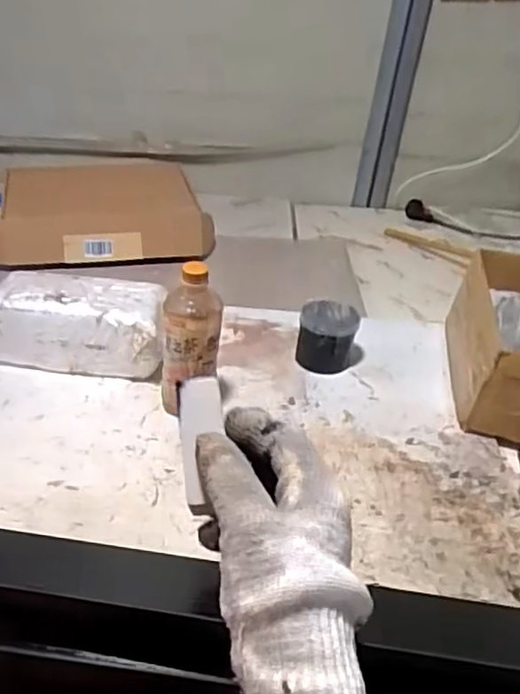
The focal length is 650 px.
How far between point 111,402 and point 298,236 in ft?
2.363

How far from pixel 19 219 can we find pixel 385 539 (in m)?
0.876

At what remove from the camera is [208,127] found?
157.6cm

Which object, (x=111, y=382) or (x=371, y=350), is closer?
(x=111, y=382)

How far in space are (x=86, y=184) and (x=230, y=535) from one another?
3.702 ft

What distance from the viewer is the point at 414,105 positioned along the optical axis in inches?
57.23

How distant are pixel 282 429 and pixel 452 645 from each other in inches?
5.67

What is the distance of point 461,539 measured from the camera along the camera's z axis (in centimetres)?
70.1

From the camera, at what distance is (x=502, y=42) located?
133.2 centimetres

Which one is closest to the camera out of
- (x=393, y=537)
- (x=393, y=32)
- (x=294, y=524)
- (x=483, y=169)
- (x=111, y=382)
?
(x=294, y=524)

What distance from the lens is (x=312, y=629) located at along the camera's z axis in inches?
10.31

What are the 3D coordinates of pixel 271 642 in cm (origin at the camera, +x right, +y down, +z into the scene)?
(0.5, 12.4, 25.9)

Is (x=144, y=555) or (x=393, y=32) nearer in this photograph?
(x=144, y=555)

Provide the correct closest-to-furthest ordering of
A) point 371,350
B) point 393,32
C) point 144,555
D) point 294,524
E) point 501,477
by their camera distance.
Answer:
point 294,524 < point 144,555 < point 501,477 < point 371,350 < point 393,32

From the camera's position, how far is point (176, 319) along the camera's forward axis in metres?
0.746

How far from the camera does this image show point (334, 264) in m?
1.341

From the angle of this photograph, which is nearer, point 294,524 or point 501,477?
point 294,524

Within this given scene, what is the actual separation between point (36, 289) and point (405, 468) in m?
0.533

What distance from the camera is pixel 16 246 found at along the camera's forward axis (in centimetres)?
118.3

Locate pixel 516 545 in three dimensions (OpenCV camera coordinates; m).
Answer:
(0.267, 0.212, 0.704)

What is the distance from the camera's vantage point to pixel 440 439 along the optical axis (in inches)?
33.62

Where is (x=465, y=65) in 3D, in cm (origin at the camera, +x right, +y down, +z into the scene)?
(37.6, -51.9, 138.9)

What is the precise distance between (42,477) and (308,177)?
3.374 feet
